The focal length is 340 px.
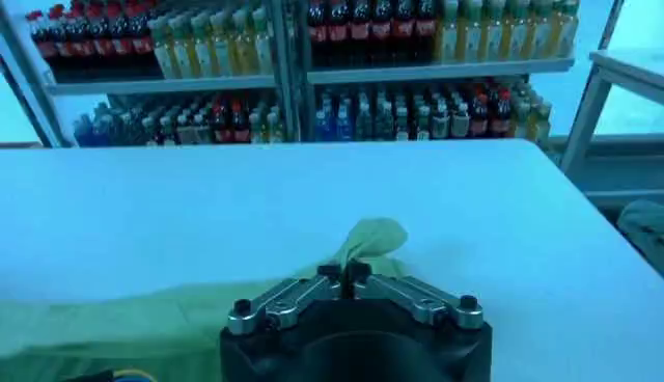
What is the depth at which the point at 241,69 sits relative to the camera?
3.643 feet

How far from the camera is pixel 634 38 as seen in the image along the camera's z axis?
1.637 m
